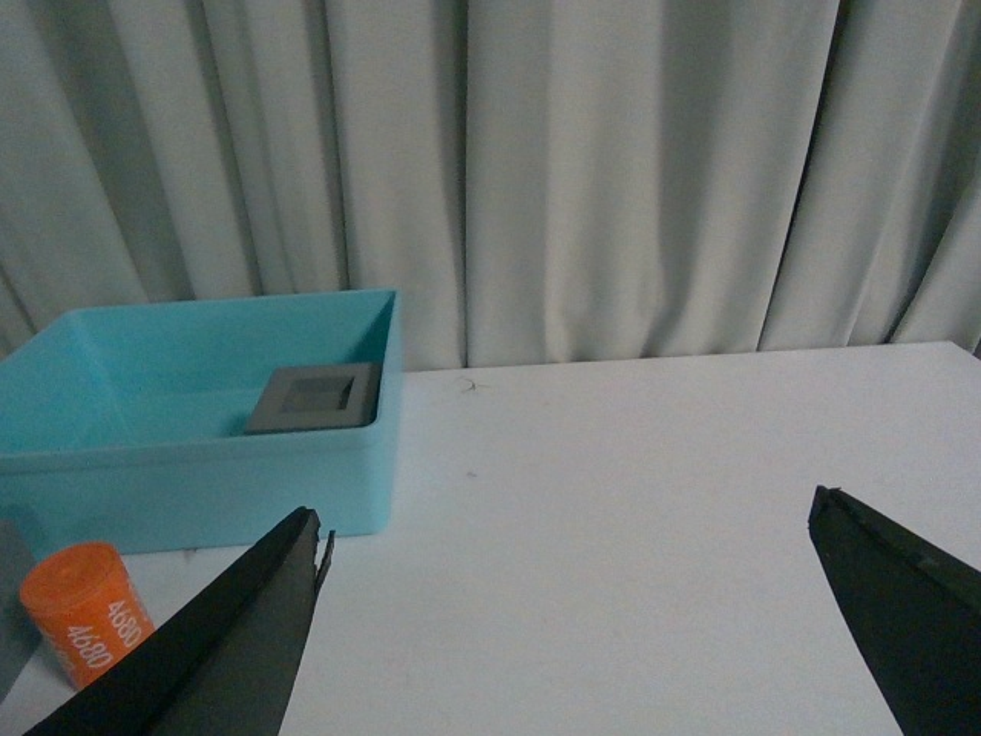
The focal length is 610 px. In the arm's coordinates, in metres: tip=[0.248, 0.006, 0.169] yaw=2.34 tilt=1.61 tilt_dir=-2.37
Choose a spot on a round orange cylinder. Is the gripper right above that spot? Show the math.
Round orange cylinder: at (80, 597)
Spot straight below the gripper: below the image
Error right in the image ≈ -0.232 m
Error up in the image ≈ 0.150 m
Image right, in the arm's axes = (cos(yaw), sin(yaw)) = (cos(2.34), sin(2.34)) = (-0.696, 0.718)
Image up, in the arm's axes = (-sin(yaw), cos(yaw)) = (-0.718, -0.696)
Move = error right × image right + error up × image up = -0.232 × (-0.696, 0.718) + 0.150 × (-0.718, -0.696) = (0.054, -0.271) m
New position = tip + move = (0.248, 0.006) + (0.054, -0.271) = (0.302, -0.265) m
Length of the move = √(0.054² + (-0.271)²) = 0.276 m
Lined up (within 0.02 m)? 0.276 ≥ 0.02, so no
